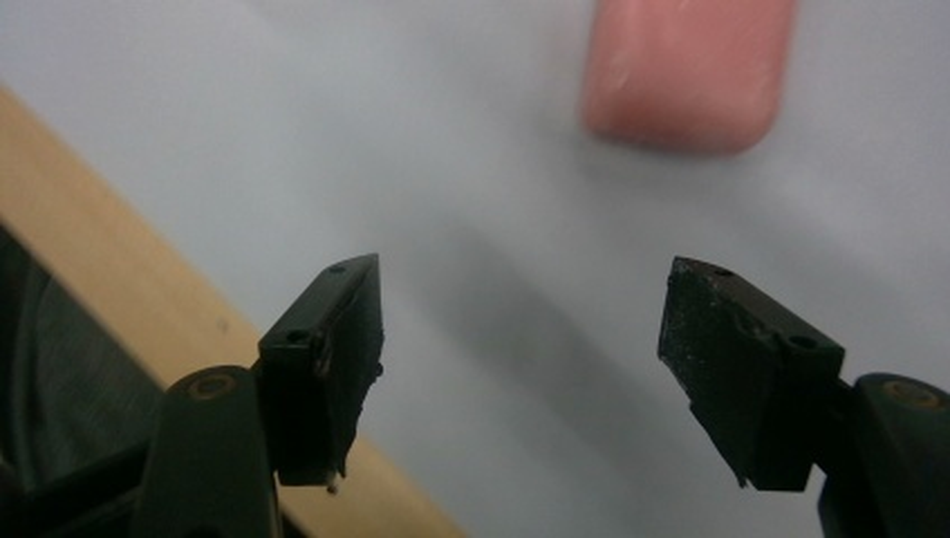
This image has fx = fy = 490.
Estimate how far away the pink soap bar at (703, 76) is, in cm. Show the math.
True size: about 5.1 cm
Endpoints: (585, 76), (780, 76)
Apparent size = 780 - 585 = 195 px
Depth = focal length * true size / apparent size = 490 * 5.1 / 195 = 12.8 cm
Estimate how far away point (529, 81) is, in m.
0.16
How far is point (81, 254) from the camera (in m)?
0.17
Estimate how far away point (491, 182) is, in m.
0.16
